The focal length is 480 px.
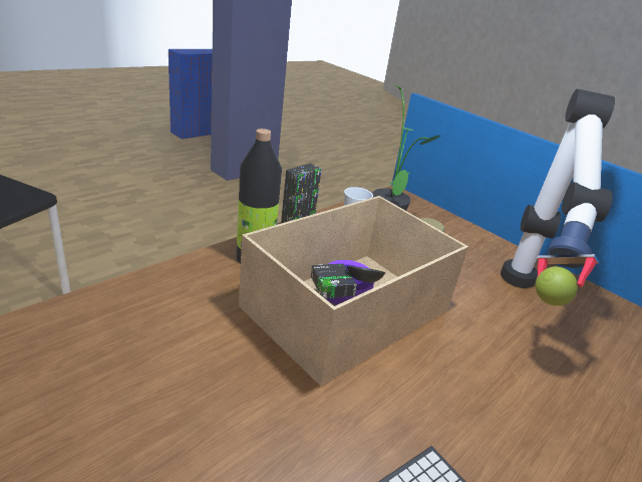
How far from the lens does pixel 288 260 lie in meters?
1.031

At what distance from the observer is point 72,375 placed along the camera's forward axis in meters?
0.810

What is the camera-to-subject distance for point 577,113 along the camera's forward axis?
37.60 inches

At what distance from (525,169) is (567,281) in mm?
550

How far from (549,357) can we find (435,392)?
29.2 cm

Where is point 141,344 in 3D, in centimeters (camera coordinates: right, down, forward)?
(-31.6, 18.4, 88.3)

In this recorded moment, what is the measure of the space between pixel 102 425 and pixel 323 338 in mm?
349

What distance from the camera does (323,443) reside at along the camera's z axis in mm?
749

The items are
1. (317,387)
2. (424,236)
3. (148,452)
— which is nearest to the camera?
(148,452)

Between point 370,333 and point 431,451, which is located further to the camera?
point 370,333

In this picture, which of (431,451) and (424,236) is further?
(424,236)

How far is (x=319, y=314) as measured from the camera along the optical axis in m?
0.794

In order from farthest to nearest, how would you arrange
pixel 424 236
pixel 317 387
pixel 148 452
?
pixel 424 236 → pixel 317 387 → pixel 148 452

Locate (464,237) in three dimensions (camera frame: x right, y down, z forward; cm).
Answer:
(42.0, -1.0, 138.8)

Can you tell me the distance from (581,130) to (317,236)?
1.933ft

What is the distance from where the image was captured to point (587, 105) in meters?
0.943

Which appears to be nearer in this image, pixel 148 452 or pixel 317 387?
pixel 148 452

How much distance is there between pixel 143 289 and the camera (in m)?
1.014

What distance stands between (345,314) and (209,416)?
264mm

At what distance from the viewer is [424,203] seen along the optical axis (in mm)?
1554

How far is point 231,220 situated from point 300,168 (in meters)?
1.569

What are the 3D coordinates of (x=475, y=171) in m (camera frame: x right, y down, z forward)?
(0.462, -0.208, 1.416)

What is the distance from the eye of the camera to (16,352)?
2.745 feet
